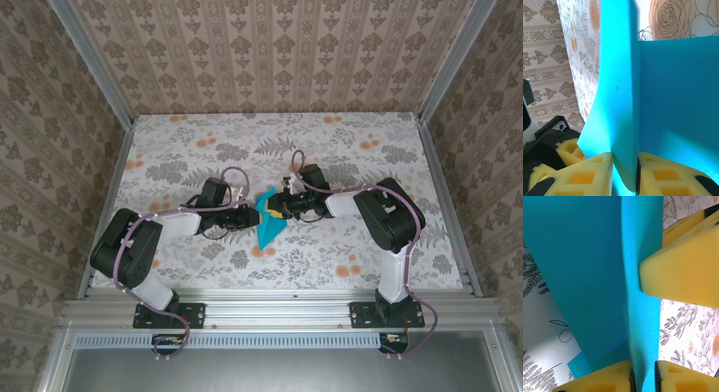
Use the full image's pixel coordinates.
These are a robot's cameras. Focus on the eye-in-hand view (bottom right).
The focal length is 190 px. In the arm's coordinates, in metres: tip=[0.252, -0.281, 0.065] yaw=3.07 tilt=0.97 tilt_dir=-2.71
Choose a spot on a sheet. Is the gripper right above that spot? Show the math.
Sheet: at (575, 254)
Where the gripper would land: (619, 360)
Gap right in the picture ≈ -0.019 m
Gap up in the picture ≈ 0.056 m
Picture right, in the arm's axes = (cos(yaw), sin(yaw)) = (cos(3.07), sin(3.07)) = (-0.997, 0.072)
Picture up, in the arm's axes = (-sin(yaw), cos(yaw)) = (-0.072, -0.997)
Move = gap right × picture right + gap up × picture up = -0.019 × (-0.997, 0.072) + 0.056 × (-0.072, -0.997) = (0.015, -0.057) m
Goal = tip + move = (0.252, -0.281) + (0.015, -0.057) = (0.267, -0.338) m
Length of the move = √(0.015² + (-0.057)²) = 0.059 m
Lined up (within 0.02 m)? 0.059 ≥ 0.02, so no
